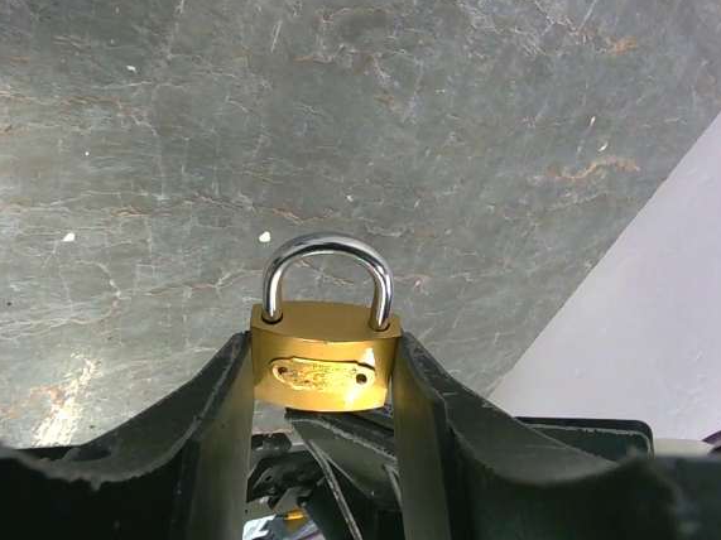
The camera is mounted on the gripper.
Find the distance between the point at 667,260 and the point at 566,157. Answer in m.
My estimate is 0.279 meters.
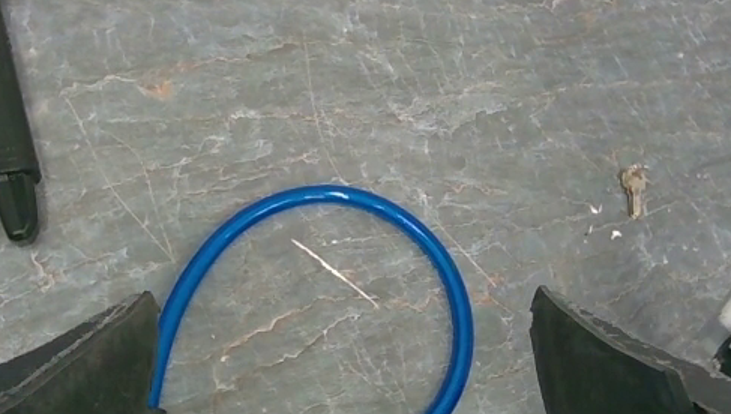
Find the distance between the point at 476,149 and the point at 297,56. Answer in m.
My estimate is 0.149 meters.
